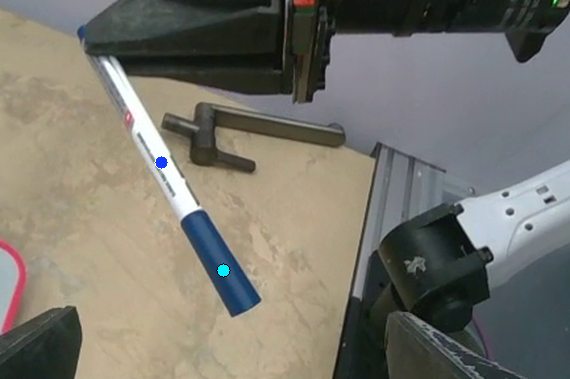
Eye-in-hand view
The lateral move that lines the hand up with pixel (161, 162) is 2.9 centimetres to the left.
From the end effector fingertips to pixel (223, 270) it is 5.2 centimetres.
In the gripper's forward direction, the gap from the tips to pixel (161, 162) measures 8.2 centimetres.
